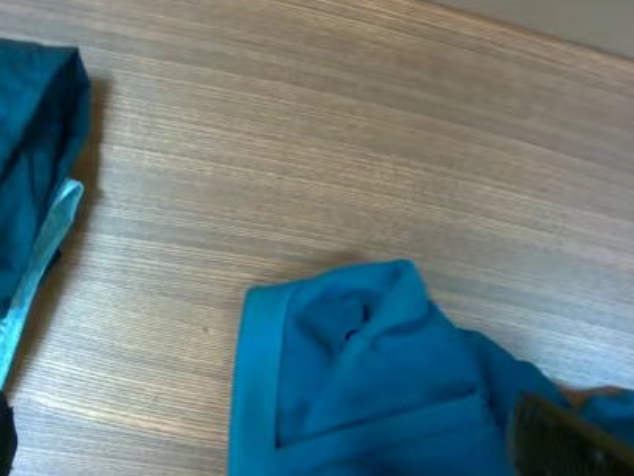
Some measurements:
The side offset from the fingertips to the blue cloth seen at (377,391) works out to eight centimetres to the right.
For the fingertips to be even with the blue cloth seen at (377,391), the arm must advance twenty centimetres.
